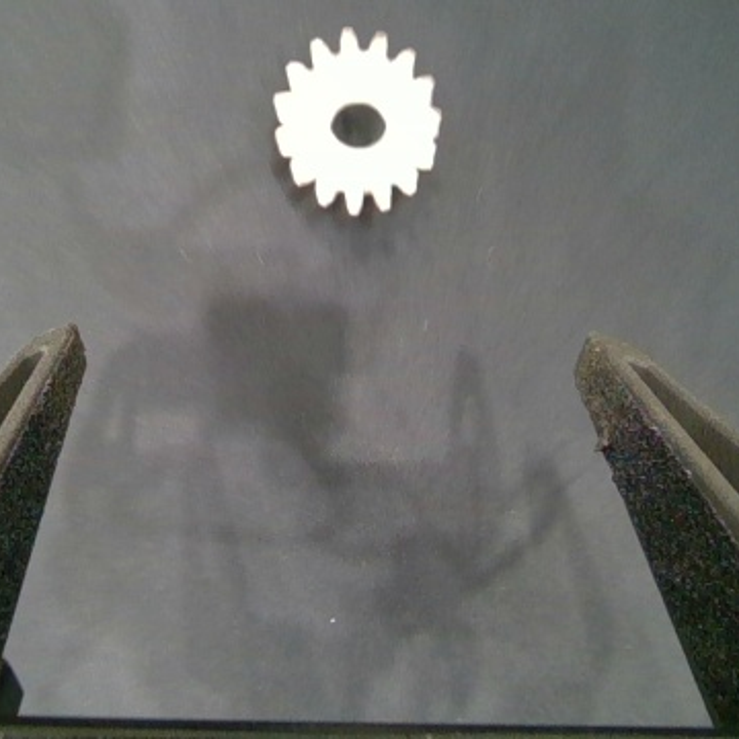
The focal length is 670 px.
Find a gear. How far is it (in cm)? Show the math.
Pixel: (354, 99)
Opposite edges: (276, 108), (436, 136)
Span in the image = √((436 − 276)² + (136 − 108)²) = 162 px
True span ≈ 4.2 cm
Distance = focal length × true span / span in the image = 670 × 4.2 / 162 = 17.4 cm
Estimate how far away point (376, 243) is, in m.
0.19
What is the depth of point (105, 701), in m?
0.19
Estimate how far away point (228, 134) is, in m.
0.19
